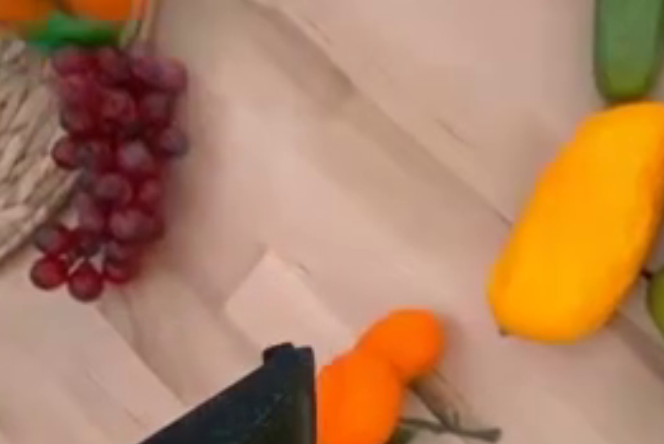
**Question:** If the yellow squash is pushed straight away from the dark red fruit at pixel column 51, row 272, which way does the yellow squash slide in the image, right or left?
**Answer:** right

**Question:** If the dark red fruit at pixel column 51, row 272 were in the middle of the frame, which direction, right or left, would the camera turn to put the yellow squash there instead?
**Answer:** right

